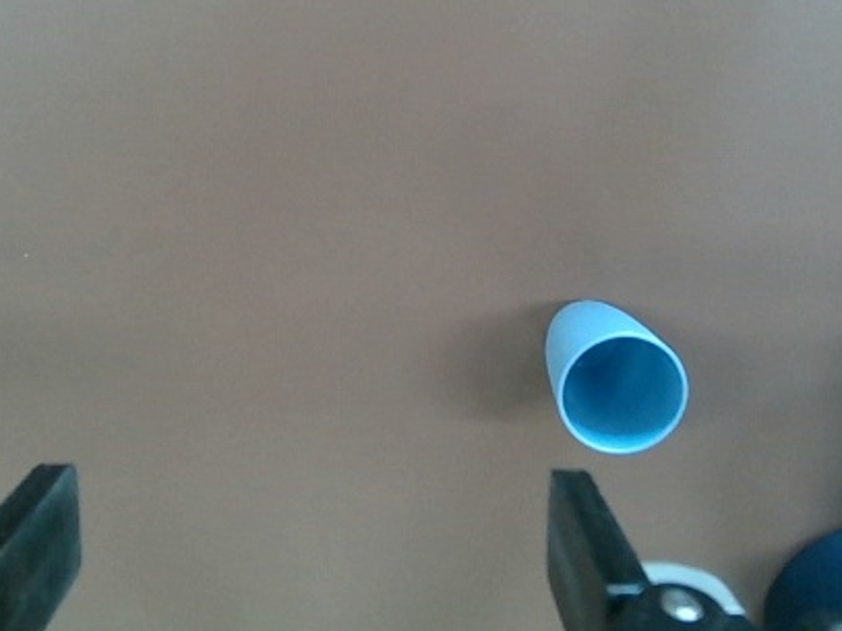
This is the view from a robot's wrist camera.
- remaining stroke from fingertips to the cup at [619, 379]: 38 cm.
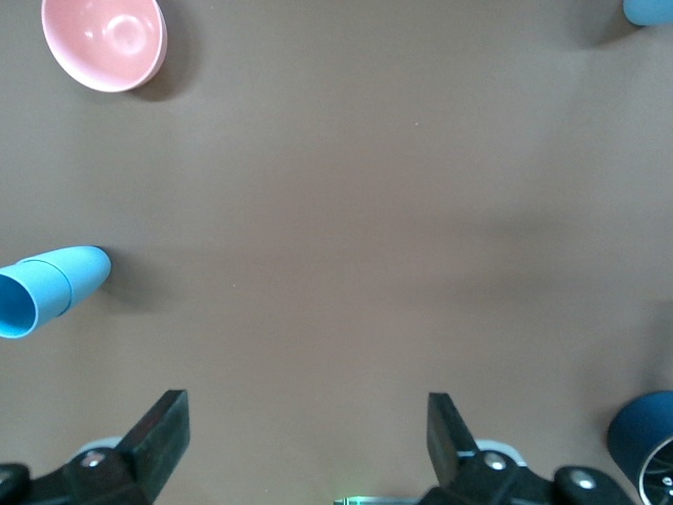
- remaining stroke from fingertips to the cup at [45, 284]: 30 cm.
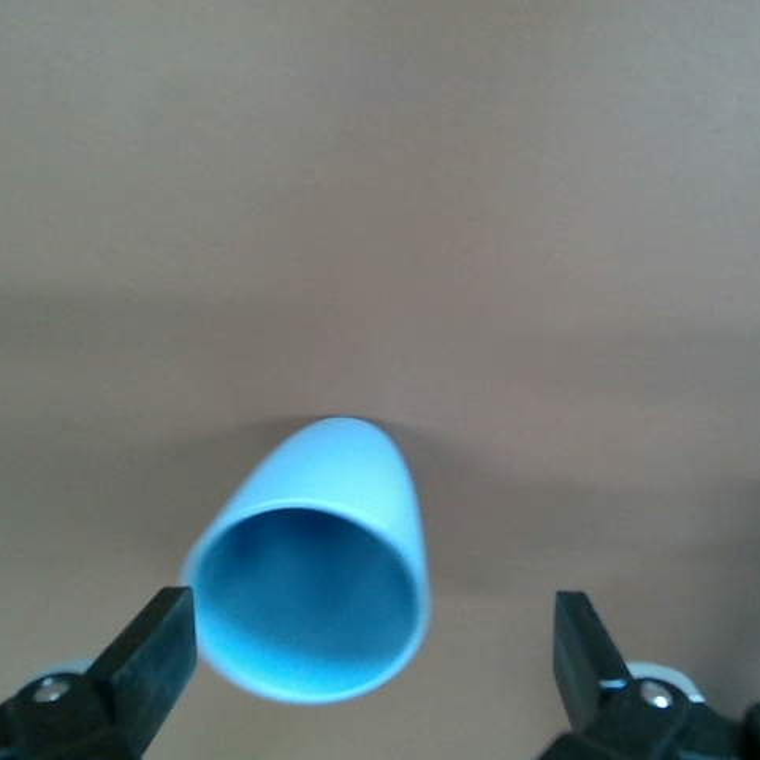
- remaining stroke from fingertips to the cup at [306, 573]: 10 cm.
